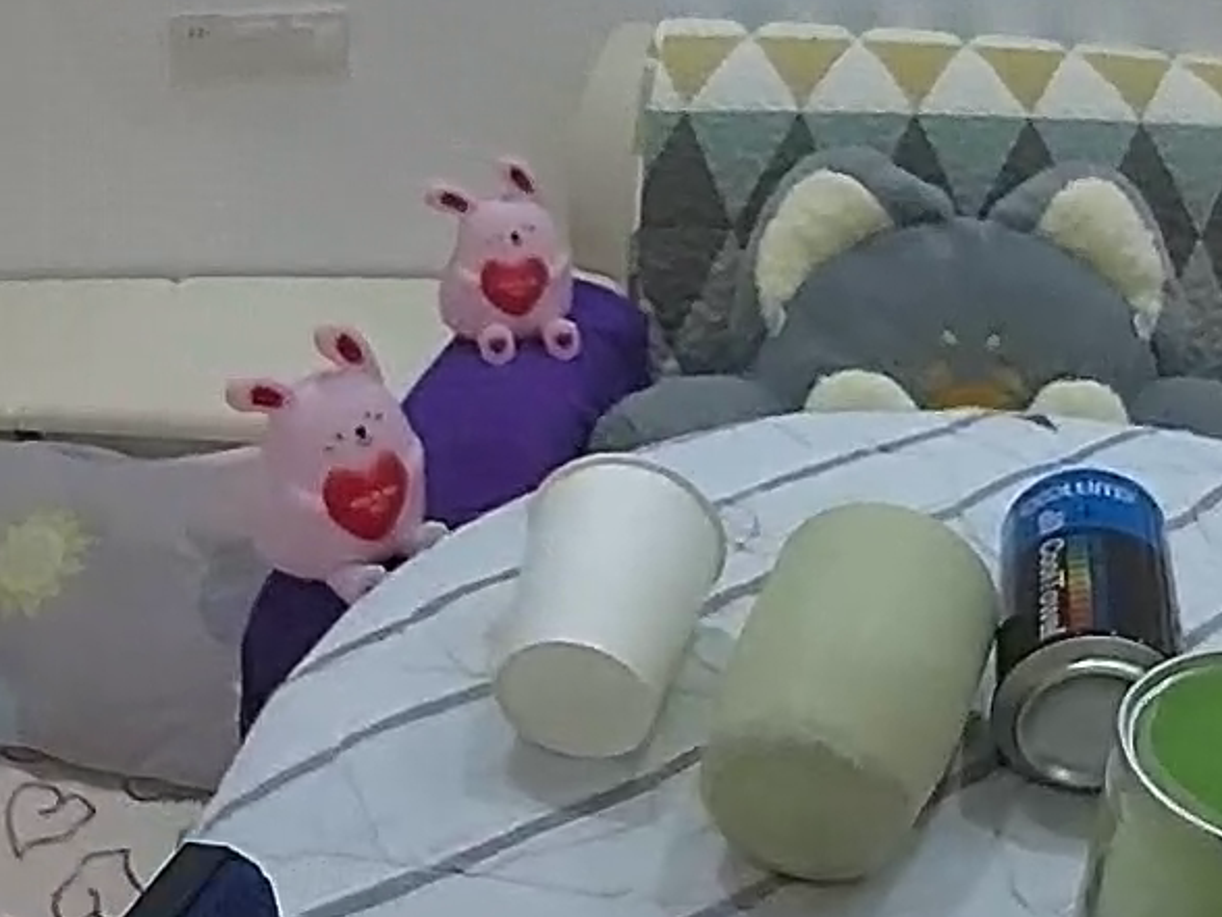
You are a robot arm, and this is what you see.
- If you pull the pale green cup near (855,689) toward the centre of the photo, on which side of it are you, left or right?
= left
- In the camera image, which way does the gripper travel when it goes straight from the white paper cup near (607,629) over to the pale green cup near (855,689): right or left?
= right
